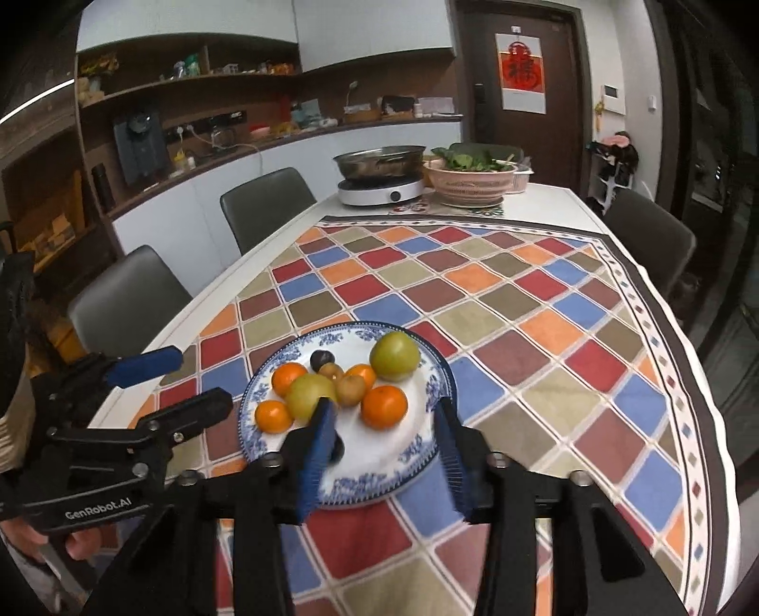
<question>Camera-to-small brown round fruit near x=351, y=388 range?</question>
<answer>24.6 cm</answer>
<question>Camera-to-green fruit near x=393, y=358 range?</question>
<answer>26.9 cm</answer>
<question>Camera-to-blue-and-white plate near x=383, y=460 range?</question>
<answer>22.5 cm</answer>
